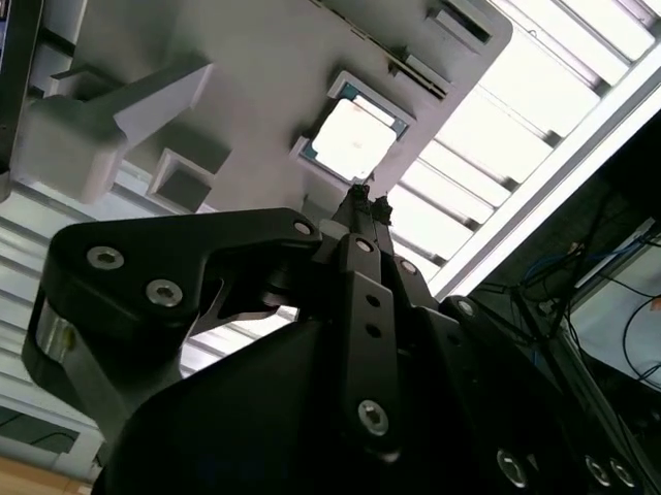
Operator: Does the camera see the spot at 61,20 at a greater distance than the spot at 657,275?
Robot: No.
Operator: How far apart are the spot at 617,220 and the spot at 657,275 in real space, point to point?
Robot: ~20.0 cm.
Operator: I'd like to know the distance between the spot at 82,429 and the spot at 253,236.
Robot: ~50.4 cm.
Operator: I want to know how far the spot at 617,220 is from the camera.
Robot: ~114.1 cm.
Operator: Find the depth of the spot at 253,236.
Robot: ~10.2 cm.
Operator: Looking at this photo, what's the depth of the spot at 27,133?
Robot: ~13.4 cm.
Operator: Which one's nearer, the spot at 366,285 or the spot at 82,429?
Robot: The spot at 366,285.
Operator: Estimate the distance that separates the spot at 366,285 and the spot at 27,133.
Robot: ~12.4 cm.
